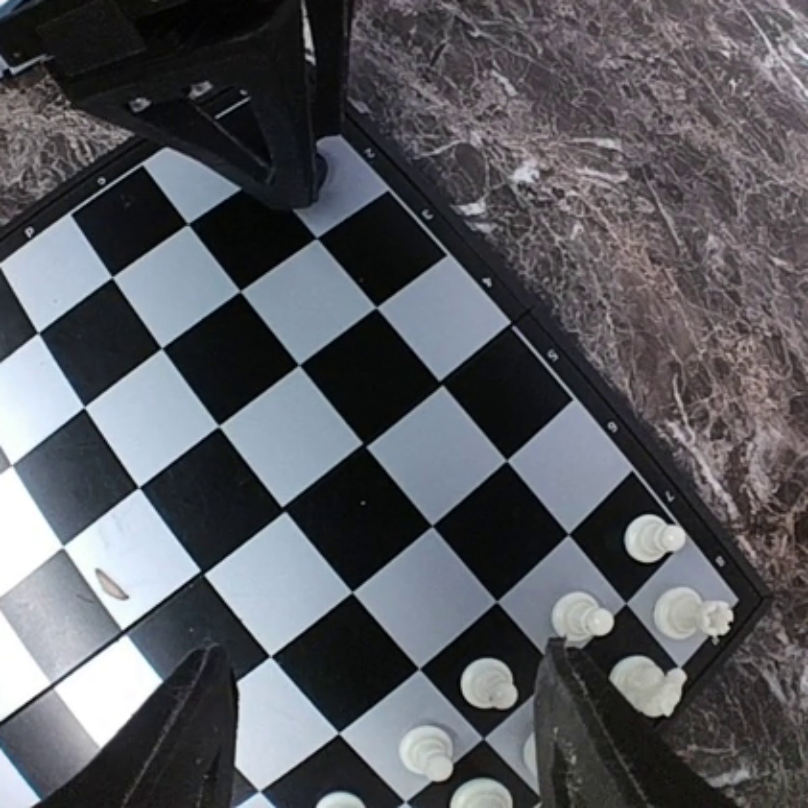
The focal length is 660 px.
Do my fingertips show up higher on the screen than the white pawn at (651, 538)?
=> No.
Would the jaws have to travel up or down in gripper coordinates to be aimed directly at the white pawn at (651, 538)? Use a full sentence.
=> For pointing at the white pawn at (651, 538), the required vertical shift in the end effector's frame is down.
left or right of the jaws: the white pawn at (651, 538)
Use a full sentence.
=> To line up with the white pawn at (651, 538), the gripper must shift right.
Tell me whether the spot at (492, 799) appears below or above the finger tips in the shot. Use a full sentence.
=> The spot at (492, 799) appears below the finger tips in the shot.
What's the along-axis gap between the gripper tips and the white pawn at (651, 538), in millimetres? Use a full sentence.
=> Measured along the approach axis, the fingertips are short of the white pawn at (651, 538) by 82 millimetres.
